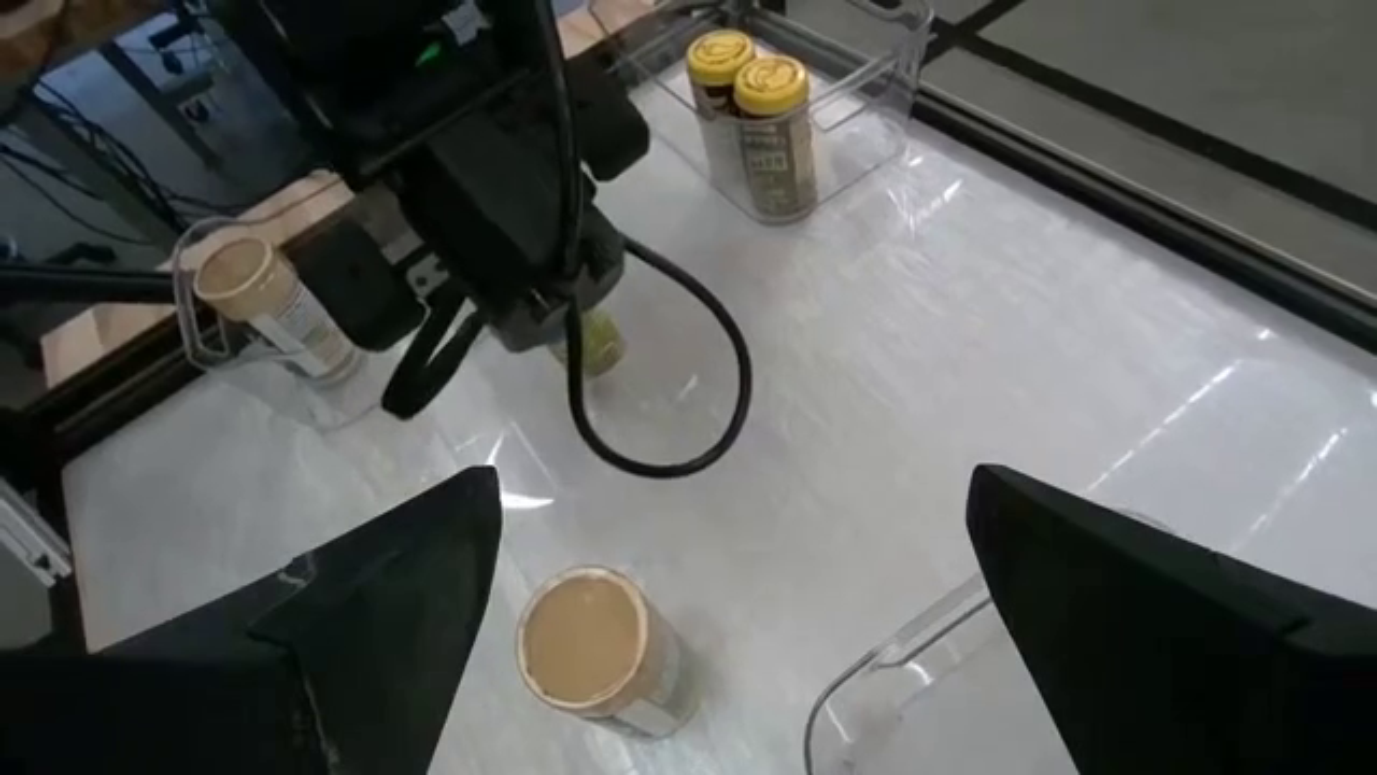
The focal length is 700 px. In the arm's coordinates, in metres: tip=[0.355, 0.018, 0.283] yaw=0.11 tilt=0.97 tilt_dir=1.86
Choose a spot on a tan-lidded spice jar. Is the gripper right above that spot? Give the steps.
Tan-lidded spice jar: at (599, 649)
Going straight down, the gripper lands at: (855, 742)
Error right in the picture ≈ -0.096 m
Error up in the picture ≈ 0.026 m
Picture right, in the arm's axes = (cos(yaw), sin(yaw)) = (cos(0.11), sin(0.11)) = (0.994, 0.110)
Picture up, in the arm's axes = (-sin(yaw), cos(yaw)) = (-0.110, 0.994)
Move = error right × picture right + error up × picture up = -0.096 × (0.994, 0.110) + 0.026 × (-0.110, 0.994) = (-0.098, 0.015) m
New position = tip + move = (0.355, 0.018) + (-0.098, 0.015) = (0.257, 0.033) m
Distance to move = √((-0.098)² + 0.015²) = 0.099 m
Lined up (within 0.02 m)? 0.099 ≥ 0.02, so no
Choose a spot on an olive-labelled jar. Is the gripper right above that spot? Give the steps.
Olive-labelled jar: at (771, 78)
Going straight down, the gripper lands at: (855, 742)
Error right in the picture ≈ 0.002 m
Error up in the picture ≈ 0.381 m
Picture right, in the arm's axes = (cos(yaw), sin(yaw)) = (cos(0.11), sin(0.11)) = (0.994, 0.110)
Picture up, in the arm's axes = (-sin(yaw), cos(yaw)) = (-0.110, 0.994)
Move = error right × picture right + error up × picture up = 0.002 × (0.994, 0.110) + 0.381 × (-0.110, 0.994) = (-0.040, 0.379) m
New position = tip + move = (0.355, 0.018) + (-0.040, 0.379) = (0.315, 0.397) m
Distance to move = √((-0.040)² + 0.379²) = 0.381 m
Lined up (within 0.02 m)? 0.381 ≥ 0.02, so no
